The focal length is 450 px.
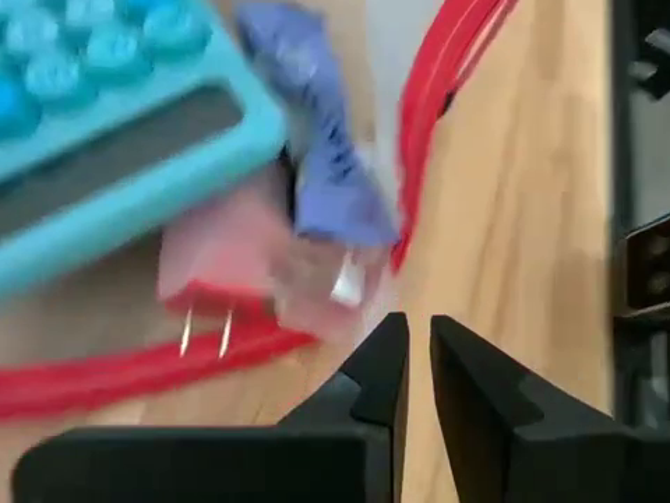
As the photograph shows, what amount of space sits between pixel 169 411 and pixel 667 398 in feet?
0.661

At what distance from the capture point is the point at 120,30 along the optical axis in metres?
0.147

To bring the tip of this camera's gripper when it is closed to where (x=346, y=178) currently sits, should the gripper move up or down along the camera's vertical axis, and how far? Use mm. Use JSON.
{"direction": "up", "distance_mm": 45}

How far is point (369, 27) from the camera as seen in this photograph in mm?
246

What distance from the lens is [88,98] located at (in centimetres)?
14.3

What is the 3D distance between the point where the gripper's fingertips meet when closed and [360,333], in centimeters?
7.2

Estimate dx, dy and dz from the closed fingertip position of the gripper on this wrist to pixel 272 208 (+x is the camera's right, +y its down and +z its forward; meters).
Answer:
(-0.041, -0.033, 0.038)

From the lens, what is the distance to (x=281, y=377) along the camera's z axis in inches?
6.63

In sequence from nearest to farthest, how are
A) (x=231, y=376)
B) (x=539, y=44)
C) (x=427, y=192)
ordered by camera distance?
(x=231, y=376)
(x=427, y=192)
(x=539, y=44)

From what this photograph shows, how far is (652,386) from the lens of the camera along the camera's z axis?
0.191 metres

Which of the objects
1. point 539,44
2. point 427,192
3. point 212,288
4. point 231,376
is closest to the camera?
point 212,288

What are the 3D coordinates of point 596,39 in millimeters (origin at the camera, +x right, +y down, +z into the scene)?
(178, -145, 290)

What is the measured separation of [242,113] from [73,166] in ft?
0.163

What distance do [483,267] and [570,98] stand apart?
13.8 centimetres

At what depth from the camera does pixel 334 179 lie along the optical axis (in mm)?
155

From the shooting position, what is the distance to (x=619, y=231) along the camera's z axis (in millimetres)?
229

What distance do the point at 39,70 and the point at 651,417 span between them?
0.265 metres

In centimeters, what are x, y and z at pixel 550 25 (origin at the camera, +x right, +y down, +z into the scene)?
(14.2, -14.9, 28.4)

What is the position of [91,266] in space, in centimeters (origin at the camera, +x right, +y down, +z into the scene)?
(-8.7, 0.5, 17.2)

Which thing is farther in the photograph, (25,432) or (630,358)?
(630,358)

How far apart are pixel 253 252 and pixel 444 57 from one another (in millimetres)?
83

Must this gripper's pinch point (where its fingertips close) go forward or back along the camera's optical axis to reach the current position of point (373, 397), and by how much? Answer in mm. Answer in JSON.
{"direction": "back", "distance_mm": 43}

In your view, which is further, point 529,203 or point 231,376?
point 529,203

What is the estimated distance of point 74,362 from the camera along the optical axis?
15.4 centimetres

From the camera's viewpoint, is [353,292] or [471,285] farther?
[471,285]

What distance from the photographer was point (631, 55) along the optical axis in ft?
0.962

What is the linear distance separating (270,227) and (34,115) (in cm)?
7.5
